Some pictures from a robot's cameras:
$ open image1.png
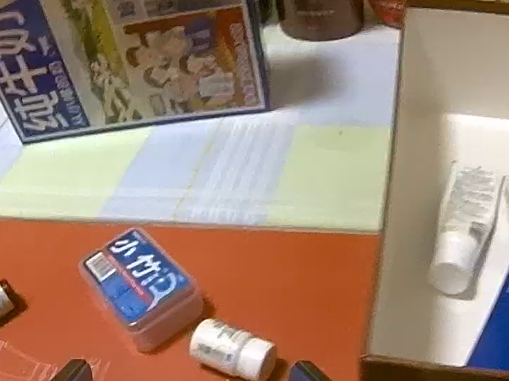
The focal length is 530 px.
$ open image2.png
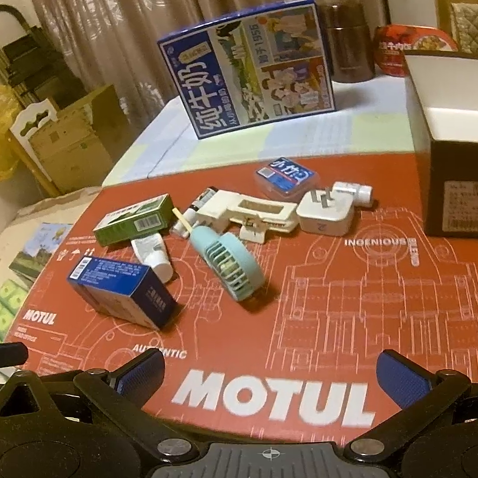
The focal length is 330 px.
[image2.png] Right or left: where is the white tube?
left
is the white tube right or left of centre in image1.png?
right
